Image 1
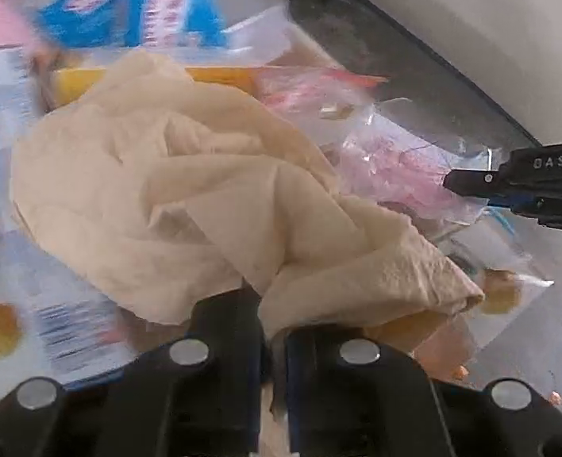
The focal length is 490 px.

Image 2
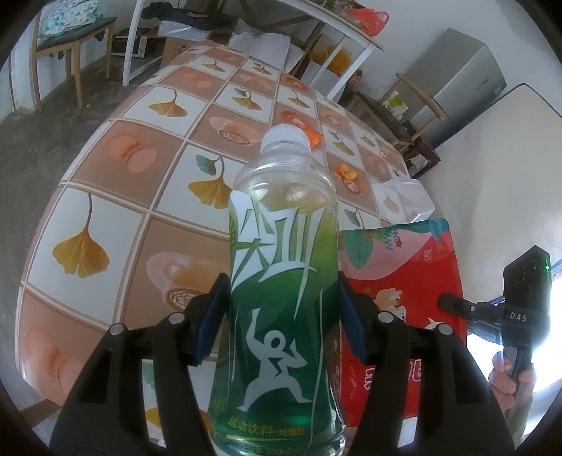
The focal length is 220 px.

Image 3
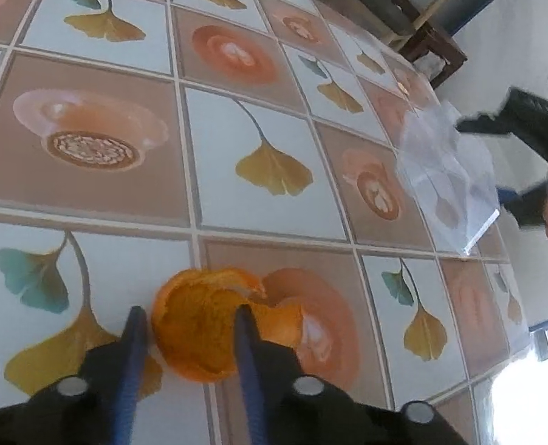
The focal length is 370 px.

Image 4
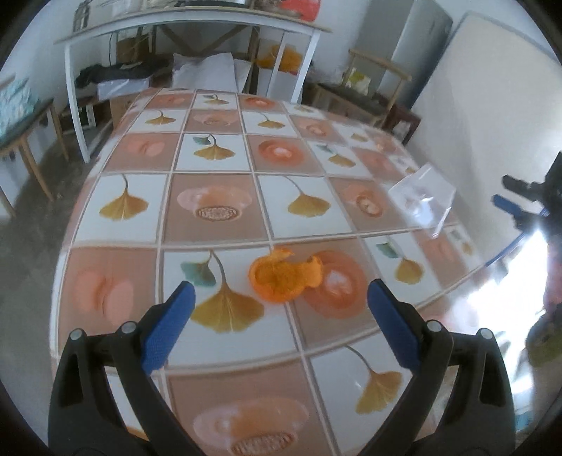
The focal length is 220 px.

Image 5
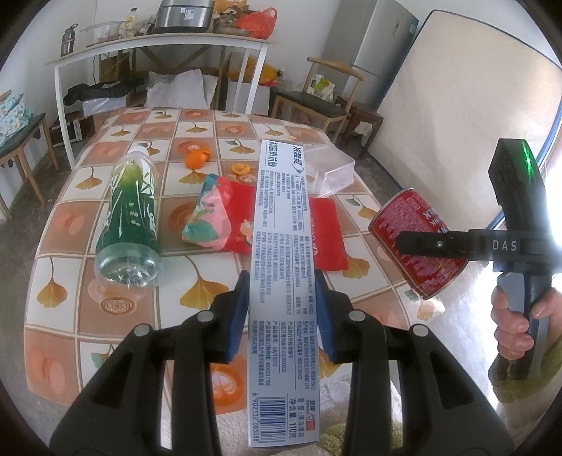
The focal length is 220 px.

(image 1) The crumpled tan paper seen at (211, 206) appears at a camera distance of 4 inches.
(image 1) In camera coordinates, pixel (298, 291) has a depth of 4 inches.
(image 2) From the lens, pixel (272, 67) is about 18 inches away.
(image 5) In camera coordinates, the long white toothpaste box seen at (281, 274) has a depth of 4 inches.
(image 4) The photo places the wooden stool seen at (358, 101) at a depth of 40 inches.
